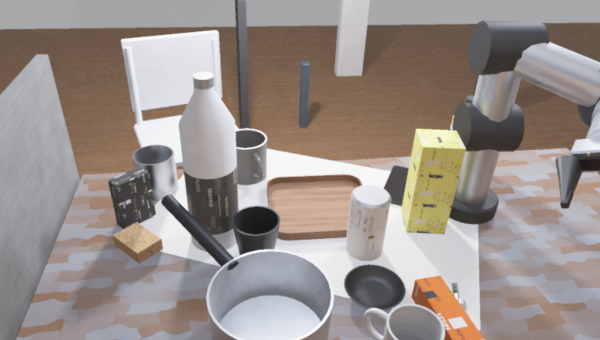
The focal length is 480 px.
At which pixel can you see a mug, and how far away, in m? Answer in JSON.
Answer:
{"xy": [407, 327], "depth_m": 0.676}

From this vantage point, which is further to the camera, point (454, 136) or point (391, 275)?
point (454, 136)

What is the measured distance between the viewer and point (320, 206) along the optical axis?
963 mm

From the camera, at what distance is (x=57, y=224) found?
905 mm

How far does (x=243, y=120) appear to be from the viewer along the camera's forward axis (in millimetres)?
2923

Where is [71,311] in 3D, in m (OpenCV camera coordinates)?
(-0.346, 0.214, 0.726)

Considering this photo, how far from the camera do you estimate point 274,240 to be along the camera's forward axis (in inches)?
31.23

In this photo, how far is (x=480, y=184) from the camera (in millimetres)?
910

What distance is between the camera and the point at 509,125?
84.0 centimetres

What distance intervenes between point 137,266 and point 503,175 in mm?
806

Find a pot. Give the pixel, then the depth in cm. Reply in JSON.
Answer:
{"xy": [262, 294], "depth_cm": 75.7}

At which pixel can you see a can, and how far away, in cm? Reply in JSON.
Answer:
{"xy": [367, 222], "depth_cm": 78.8}

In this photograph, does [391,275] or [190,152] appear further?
[391,275]

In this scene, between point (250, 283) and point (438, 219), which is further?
point (438, 219)

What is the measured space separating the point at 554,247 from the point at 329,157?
6.791 ft

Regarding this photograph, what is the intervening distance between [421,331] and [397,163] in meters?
0.514

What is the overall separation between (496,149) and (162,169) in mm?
632

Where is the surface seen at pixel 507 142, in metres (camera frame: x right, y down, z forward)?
(0.369, -0.049, 0.851)

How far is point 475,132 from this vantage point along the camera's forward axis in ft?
2.753

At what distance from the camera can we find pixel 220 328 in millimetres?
592
